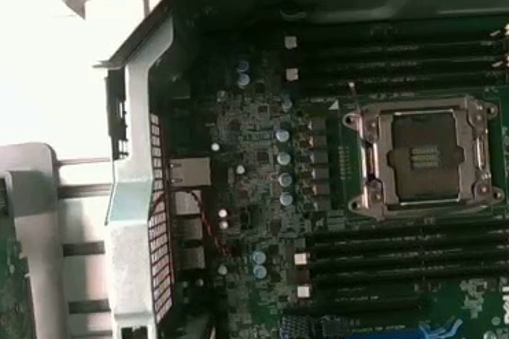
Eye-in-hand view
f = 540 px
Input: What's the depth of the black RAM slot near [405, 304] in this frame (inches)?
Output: It's roughly 13.8 in from the lens.
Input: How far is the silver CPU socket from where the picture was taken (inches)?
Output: I'd estimate 13.9 in.
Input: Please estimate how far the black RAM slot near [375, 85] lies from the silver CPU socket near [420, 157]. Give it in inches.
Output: It comes to 2.2 in.
